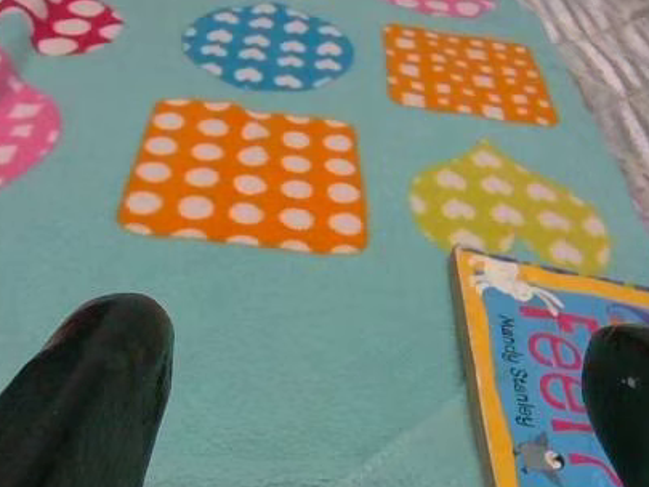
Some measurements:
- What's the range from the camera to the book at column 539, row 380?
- 29 cm
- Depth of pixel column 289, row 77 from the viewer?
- 50 cm
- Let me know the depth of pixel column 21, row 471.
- 6 cm
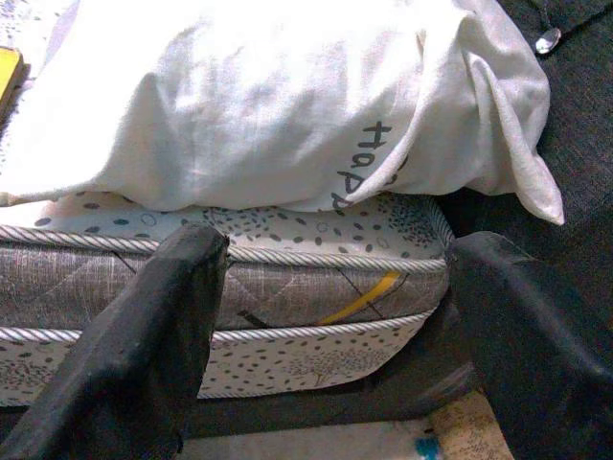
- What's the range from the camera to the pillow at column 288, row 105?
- 23 cm
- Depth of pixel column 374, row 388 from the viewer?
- 49 cm
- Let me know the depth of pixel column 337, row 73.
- 23 cm
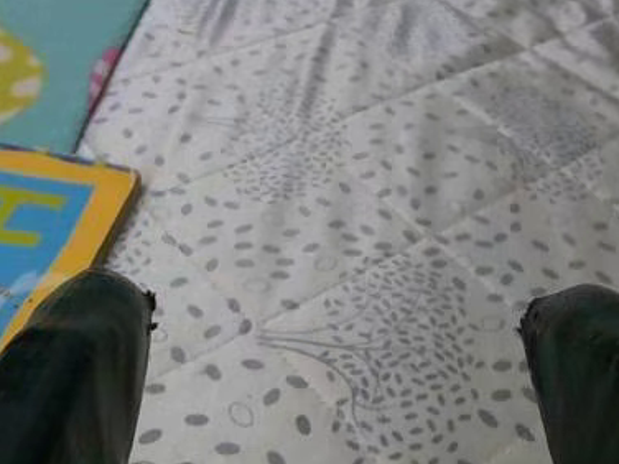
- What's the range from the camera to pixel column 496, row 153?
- 39 cm
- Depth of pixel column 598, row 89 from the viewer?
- 45 cm
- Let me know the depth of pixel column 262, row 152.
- 37 cm
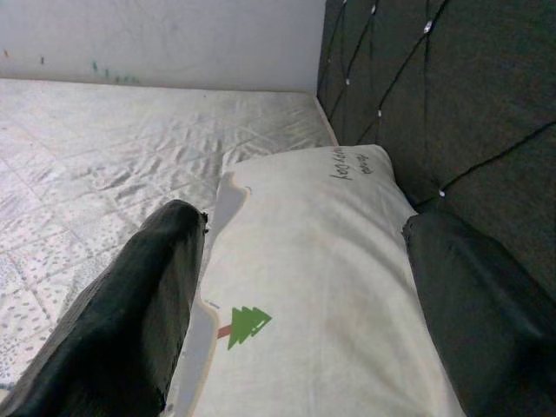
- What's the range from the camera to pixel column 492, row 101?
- 39 cm
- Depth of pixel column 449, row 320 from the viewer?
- 8 cm
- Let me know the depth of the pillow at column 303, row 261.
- 38 cm
